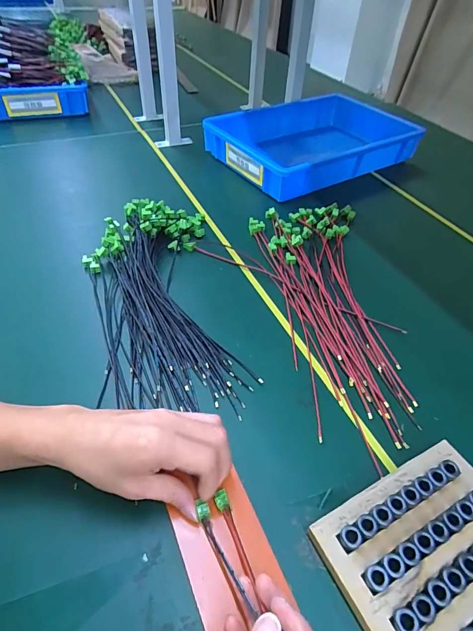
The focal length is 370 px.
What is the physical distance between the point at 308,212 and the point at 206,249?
0.705 feet

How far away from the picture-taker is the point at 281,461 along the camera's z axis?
15.35 inches

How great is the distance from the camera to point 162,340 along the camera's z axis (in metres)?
0.48

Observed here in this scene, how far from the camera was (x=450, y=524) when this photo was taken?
1.054 feet

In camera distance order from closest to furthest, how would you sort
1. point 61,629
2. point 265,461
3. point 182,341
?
point 61,629
point 265,461
point 182,341

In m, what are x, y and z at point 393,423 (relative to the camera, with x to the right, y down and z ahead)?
(0.175, 0.121, 0.418)

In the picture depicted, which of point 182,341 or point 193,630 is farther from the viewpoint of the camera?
point 182,341

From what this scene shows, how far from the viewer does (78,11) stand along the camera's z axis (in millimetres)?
1803

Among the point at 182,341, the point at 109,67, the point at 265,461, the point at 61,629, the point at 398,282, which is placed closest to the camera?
the point at 61,629

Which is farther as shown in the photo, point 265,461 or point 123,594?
point 265,461

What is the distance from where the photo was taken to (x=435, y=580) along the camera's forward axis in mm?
294

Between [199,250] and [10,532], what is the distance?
0.43m

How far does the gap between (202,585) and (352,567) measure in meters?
0.12

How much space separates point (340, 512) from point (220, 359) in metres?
0.21

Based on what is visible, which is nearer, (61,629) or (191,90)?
(61,629)

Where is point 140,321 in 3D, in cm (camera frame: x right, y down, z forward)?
(-12.5, 0.8, 49.0)

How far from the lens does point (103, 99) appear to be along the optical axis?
1045 mm

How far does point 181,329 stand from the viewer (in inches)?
19.18

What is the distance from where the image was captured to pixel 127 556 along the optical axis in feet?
1.05

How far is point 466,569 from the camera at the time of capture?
0.30m

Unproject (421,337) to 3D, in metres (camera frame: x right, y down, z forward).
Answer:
(0.250, 0.030, 0.507)

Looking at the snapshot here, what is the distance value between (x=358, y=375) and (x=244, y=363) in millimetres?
140

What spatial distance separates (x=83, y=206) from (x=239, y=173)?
1.060 feet
